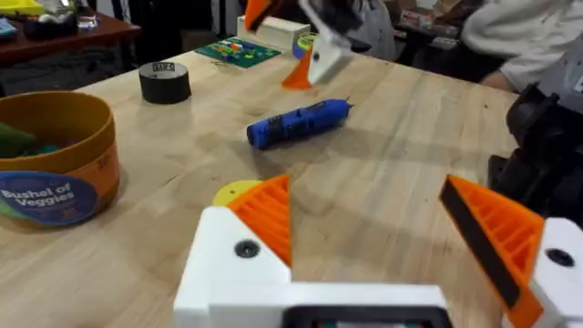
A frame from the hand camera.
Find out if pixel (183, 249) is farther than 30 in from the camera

No

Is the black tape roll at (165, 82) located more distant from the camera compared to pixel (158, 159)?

Yes

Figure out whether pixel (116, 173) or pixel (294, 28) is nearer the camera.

Pixel (116, 173), it seems.

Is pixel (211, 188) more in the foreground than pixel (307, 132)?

Yes

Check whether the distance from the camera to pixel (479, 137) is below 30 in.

Yes

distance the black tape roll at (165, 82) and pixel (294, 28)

I'd say 18.9 in.

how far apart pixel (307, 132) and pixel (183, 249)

It's about 11.2 in.

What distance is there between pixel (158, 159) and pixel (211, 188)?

Around 3.9 in.

